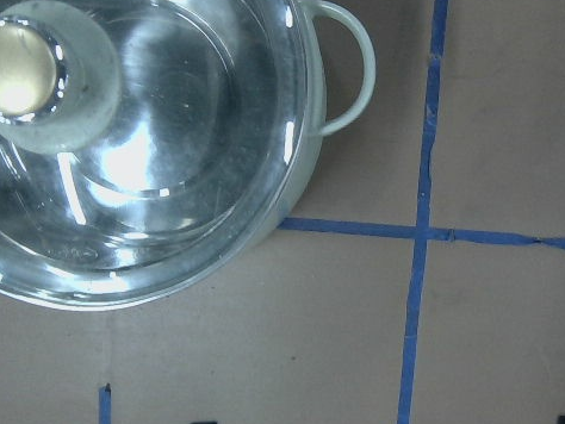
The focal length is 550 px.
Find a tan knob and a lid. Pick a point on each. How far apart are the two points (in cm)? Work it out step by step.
Tan knob: at (11, 60), depth ~ 22.8 cm
Lid: at (132, 92), depth ~ 38.1 cm
Offset in the image plane ~ 2.5 cm
Depth offset = 38.1 - 22.8 = 15.3 cm
Total distance = sqrt(offset in the image plane**2 + depth offset**2) = sqrt(2.5**2 + 15.3**2) = 15.5 cm
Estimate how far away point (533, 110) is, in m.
0.42
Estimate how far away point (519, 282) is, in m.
0.44
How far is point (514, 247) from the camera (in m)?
0.43
